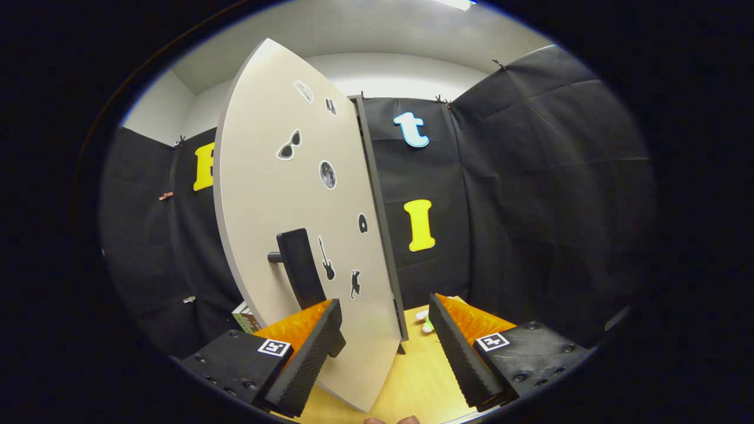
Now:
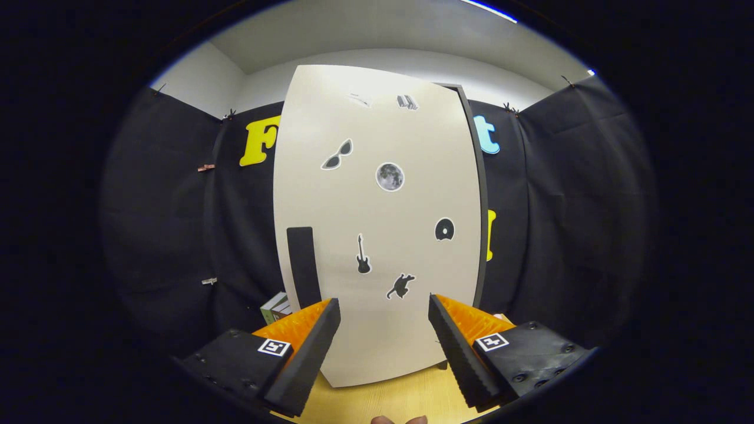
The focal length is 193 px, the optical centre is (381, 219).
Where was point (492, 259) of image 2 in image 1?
[436, 246]
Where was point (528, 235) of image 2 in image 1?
[469, 219]
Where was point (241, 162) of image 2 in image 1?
[195, 187]
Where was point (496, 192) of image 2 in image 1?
[429, 182]
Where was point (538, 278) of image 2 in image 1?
[489, 258]
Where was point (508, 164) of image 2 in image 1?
[440, 153]
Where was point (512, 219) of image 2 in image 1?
[450, 205]
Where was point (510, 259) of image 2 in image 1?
[456, 244]
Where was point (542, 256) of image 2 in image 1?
[487, 237]
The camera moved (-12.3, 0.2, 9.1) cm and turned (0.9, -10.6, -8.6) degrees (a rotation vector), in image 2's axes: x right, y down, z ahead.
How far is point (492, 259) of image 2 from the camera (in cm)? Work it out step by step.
Same point in image 1: (436, 246)
Lens distortion: too large to triangulate
Depth ≈ 88.8 cm
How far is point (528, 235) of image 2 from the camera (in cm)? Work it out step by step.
Same point in image 1: (469, 219)
Lens distortion: too large to triangulate
Depth ≈ 83.9 cm
